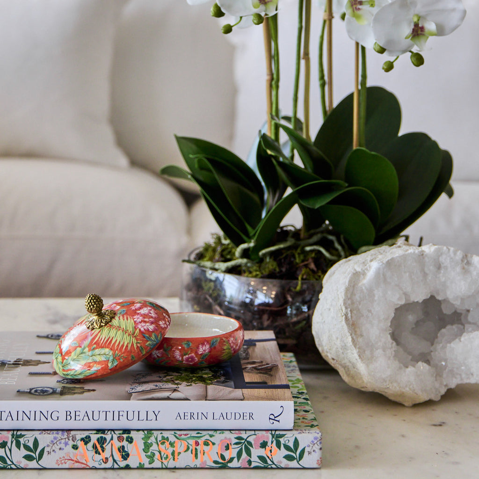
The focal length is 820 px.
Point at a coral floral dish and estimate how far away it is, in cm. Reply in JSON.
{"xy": [198, 340], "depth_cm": 75.9}
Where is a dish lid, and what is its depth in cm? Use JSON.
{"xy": [110, 337], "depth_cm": 73.0}
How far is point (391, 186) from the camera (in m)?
0.879
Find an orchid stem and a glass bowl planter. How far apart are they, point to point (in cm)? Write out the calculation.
Orchid stem: at (275, 74), depth ≈ 93.9 cm
Glass bowl planter: at (257, 306), depth ≈ 89.7 cm
Difference across the image ≈ 26.3 cm
Depth difference = 93.9 - 89.7 = 4.2 cm
Distance = √(difference across the image² + depth difference²) = √(26.3² + 4.2²) = 26.6 cm
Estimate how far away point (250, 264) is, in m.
0.940
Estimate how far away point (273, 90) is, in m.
0.958
